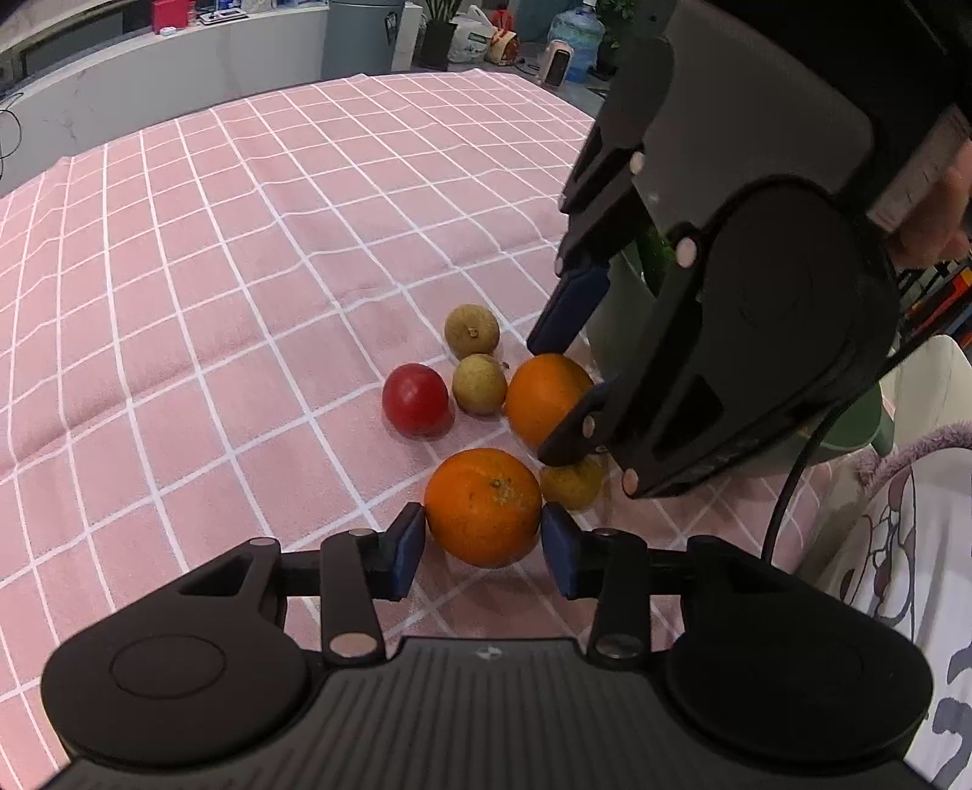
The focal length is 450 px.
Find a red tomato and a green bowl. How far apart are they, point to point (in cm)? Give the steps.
Red tomato: at (415, 398), depth ≈ 17.9 cm
Green bowl: at (851, 425), depth ≈ 17.6 cm
Offset across the image ≈ 21.4 cm
Depth offset = 17.9 - 17.6 = 0.3 cm
Distance = √(offset across the image² + depth offset²) = √(21.4² + 0.3²) = 21.4 cm
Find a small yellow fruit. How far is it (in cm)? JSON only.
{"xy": [574, 482], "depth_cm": 18.2}
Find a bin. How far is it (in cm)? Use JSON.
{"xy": [361, 36], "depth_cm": 101.8}
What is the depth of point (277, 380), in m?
0.189
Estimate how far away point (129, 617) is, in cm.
5.0
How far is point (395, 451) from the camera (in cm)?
18.7
